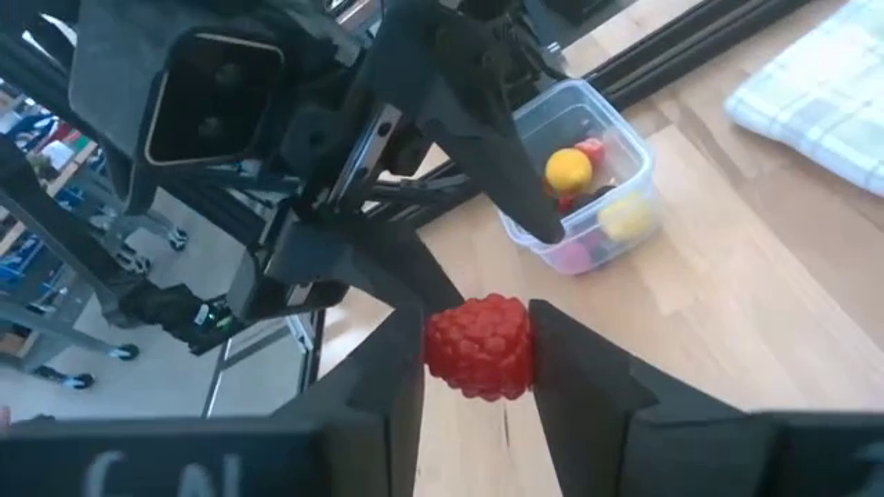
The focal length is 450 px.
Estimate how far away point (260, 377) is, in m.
2.048
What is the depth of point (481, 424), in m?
0.375
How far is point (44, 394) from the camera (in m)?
3.121
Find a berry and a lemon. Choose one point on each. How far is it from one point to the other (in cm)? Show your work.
Berry: at (479, 336), depth: about 8.9 cm
Lemon: at (569, 166), depth: about 43.3 cm
Gap in the image plane: about 14.9 cm
Depth gap = 43.3 - 8.9 = 34.4 cm
Straight-line distance = sqrt(gap in the image plane^2 + depth gap^2) = sqrt(14.9^2 + 34.4^2) = 37.5 cm
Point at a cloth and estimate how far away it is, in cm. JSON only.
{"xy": [808, 102], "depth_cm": 32.1}
